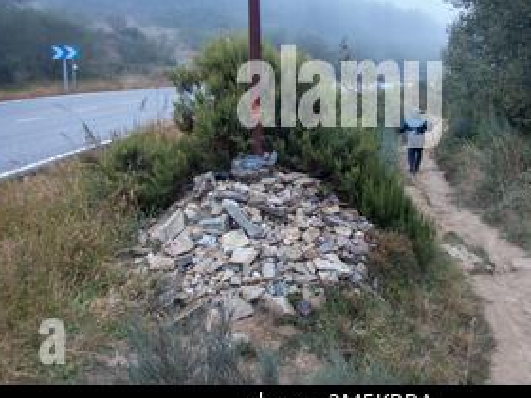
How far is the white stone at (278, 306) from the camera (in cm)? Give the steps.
Endpoints: (262, 303), (293, 307)
True size ≈ 25.8 cm
Size in the image = √((293 − 262)² + (307 − 303)²) = 31 px
Focal length ≈ 580 px
Distance from the camera = focal length × true size / size in the image = 580 × 25.8 / 31 = 482.7 cm
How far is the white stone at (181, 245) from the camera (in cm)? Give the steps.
Endpoints: (165, 252), (190, 236)
True size ≈ 27.5 cm
Size in the image = √((190 − 165)² + (252 − 236)²) = 30 px
Distance from the camera = focal length × true size / size in the image = 580 × 27.5 / 30 = 531.7 cm
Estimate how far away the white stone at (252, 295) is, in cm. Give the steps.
Endpoints: (239, 291), (265, 291)
True size ≈ 21.7 cm
Size in the image = 265 − 239 = 26 px
Distance from the camera = focal length × true size / size in the image = 580 × 21.7 / 26 = 484.1 cm
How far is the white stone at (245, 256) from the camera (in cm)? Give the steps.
Endpoints: (230, 256), (256, 256)
True size ≈ 23.0 cm
Size in the image = 256 − 230 = 26 px
Distance from the camera = focal length × true size / size in the image = 580 × 23.0 / 26 = 513.1 cm
